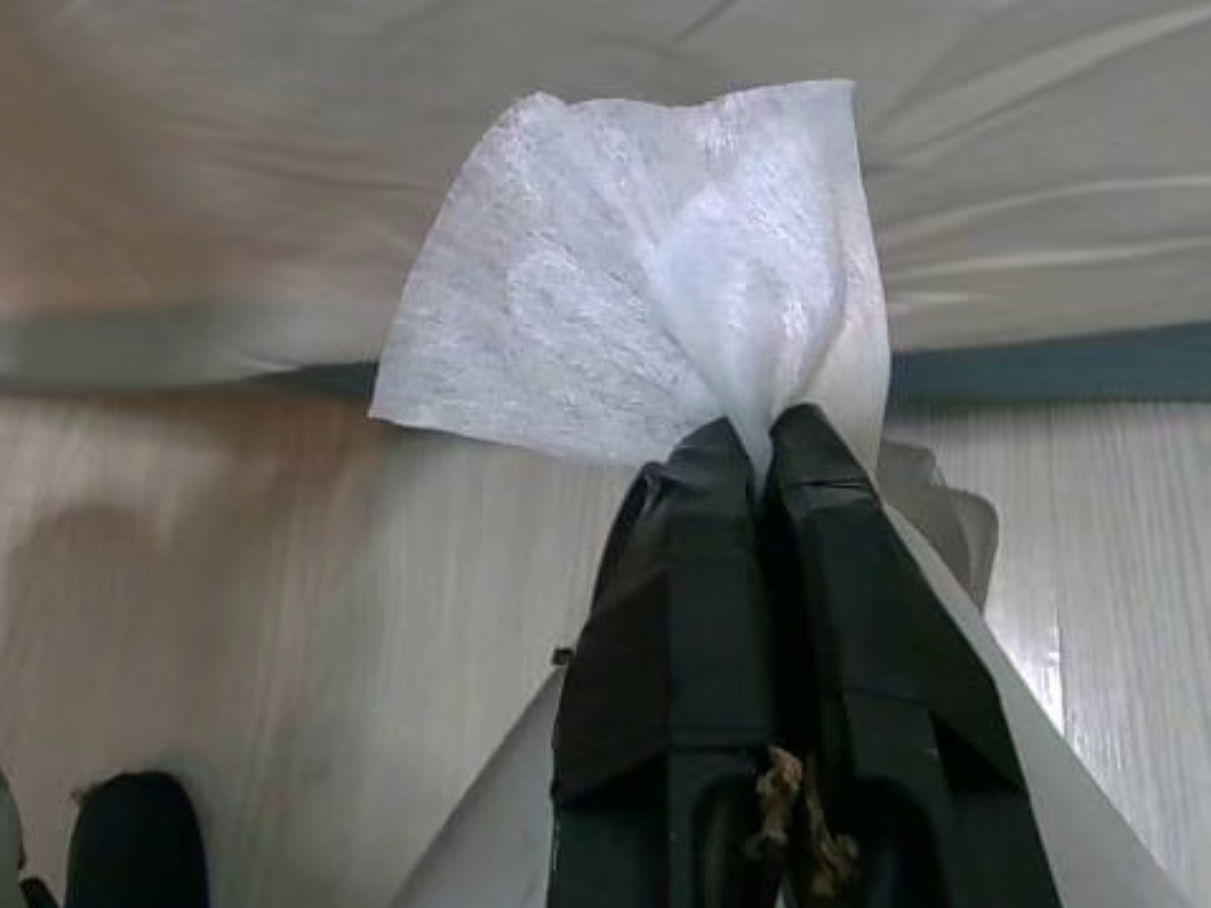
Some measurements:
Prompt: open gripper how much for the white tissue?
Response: approximately 5.7 cm

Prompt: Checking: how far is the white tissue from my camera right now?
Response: approximately 11.3 cm

